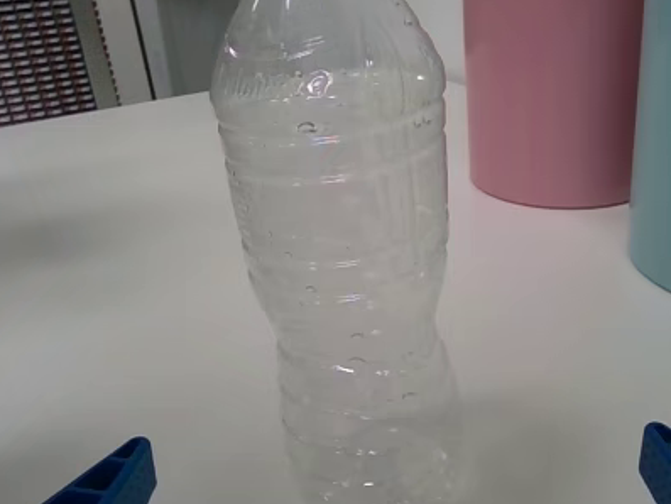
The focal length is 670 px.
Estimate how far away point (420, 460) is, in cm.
22.5
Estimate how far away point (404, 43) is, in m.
0.164
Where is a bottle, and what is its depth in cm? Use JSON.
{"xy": [328, 112], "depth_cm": 15.8}
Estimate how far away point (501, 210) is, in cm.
48.2
